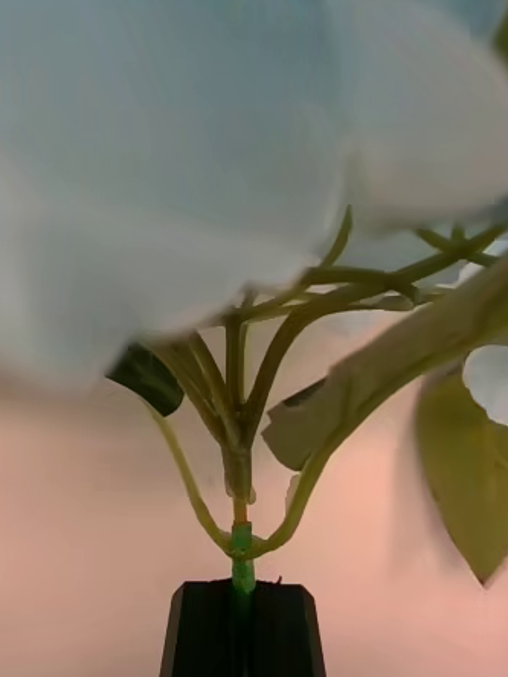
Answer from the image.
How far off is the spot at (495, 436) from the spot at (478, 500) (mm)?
20 mm
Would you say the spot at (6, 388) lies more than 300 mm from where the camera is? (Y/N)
N
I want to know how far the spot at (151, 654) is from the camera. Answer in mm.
160 mm
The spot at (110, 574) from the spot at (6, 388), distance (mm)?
55 mm
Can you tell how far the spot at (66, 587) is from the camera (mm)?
149 mm
